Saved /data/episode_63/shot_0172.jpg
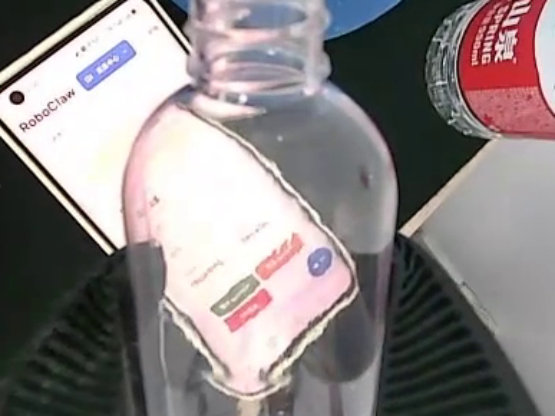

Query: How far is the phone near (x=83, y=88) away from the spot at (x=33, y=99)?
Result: 18mm
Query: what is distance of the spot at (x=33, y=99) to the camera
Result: 243mm
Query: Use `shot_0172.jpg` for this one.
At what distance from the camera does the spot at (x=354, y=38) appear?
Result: 279mm
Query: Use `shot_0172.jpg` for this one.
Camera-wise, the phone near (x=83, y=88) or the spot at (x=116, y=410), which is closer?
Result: the spot at (x=116, y=410)
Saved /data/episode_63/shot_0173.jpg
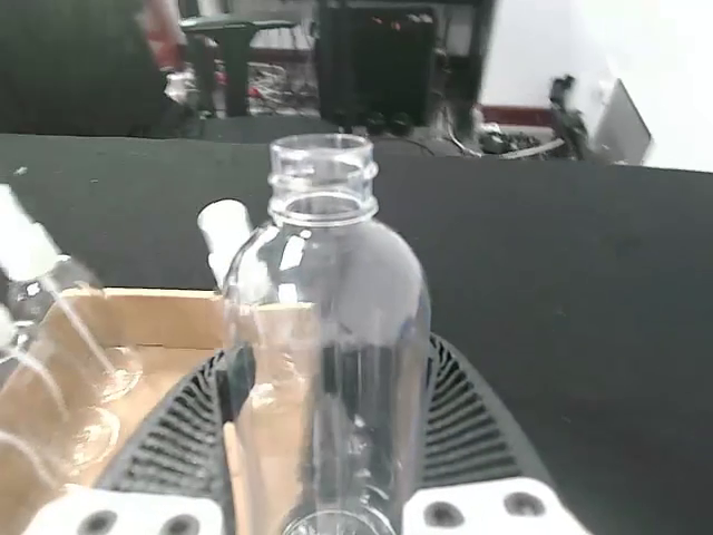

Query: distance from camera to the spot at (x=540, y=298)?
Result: 333mm
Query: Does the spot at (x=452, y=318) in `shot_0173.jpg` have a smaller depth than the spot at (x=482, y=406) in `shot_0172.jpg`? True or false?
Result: false
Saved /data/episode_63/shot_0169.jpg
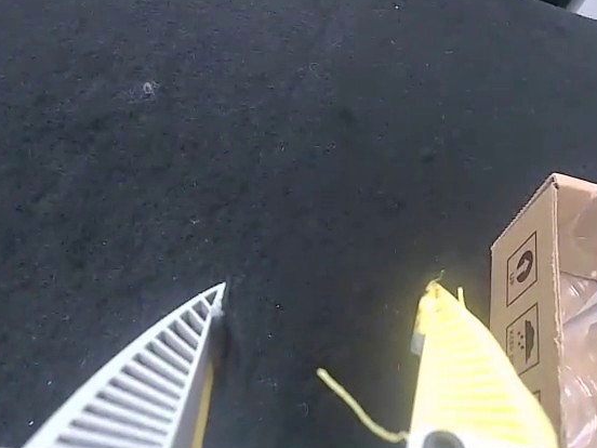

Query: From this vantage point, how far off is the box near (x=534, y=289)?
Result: 172mm
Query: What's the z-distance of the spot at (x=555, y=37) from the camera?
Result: 347mm
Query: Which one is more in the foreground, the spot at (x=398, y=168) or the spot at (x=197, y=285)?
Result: the spot at (x=197, y=285)
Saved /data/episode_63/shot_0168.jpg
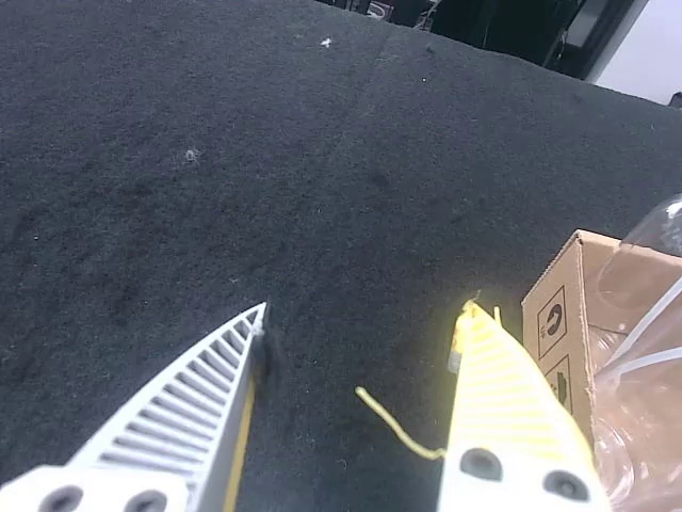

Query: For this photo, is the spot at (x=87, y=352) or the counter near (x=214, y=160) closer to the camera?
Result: the spot at (x=87, y=352)
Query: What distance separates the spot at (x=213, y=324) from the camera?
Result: 207mm
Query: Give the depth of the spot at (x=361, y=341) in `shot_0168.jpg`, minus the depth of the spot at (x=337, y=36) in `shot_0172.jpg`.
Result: -65mm
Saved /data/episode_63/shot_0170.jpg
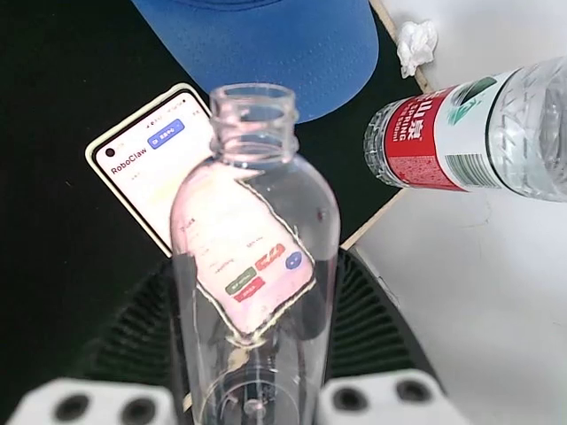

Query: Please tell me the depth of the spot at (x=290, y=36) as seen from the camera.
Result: 246mm
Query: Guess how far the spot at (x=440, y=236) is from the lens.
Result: 368mm
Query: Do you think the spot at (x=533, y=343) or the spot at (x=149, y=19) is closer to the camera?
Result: the spot at (x=149, y=19)
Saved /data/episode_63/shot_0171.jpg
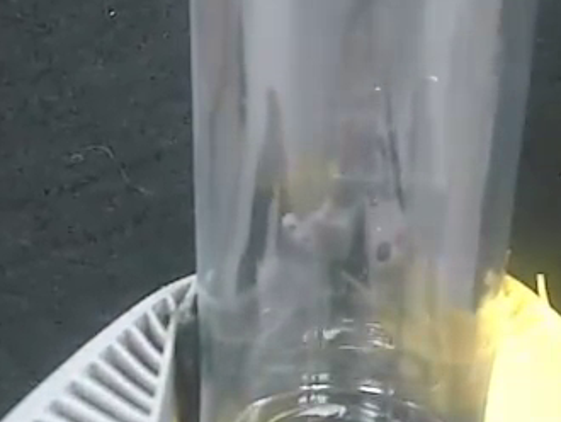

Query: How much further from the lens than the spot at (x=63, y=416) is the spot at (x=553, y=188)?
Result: 73mm
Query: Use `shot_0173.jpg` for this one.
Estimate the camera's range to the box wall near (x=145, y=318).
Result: 298mm
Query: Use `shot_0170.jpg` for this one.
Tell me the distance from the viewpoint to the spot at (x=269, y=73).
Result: 247mm
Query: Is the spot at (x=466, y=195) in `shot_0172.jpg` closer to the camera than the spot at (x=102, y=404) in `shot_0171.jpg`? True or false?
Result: false
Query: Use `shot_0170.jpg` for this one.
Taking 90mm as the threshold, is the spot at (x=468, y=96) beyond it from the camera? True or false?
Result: true
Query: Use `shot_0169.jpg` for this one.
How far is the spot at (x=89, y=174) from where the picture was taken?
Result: 230mm
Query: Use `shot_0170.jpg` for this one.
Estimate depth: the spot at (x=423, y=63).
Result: 289mm
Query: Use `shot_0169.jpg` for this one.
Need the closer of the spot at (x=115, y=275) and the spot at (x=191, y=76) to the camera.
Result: the spot at (x=115, y=275)
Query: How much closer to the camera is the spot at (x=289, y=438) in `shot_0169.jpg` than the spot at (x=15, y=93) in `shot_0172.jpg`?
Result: 67mm
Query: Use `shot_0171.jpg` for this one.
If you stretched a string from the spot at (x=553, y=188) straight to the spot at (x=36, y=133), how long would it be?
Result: 134mm
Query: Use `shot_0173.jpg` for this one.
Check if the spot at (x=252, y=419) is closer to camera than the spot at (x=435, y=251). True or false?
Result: true
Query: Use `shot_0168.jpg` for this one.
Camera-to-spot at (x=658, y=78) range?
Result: 1186mm
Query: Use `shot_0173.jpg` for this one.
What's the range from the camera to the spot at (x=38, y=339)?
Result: 233mm
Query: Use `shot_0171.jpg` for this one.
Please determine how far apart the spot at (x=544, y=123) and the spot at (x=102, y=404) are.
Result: 130mm
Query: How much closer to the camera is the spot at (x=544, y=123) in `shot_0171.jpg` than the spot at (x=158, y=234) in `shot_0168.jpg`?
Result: 40mm
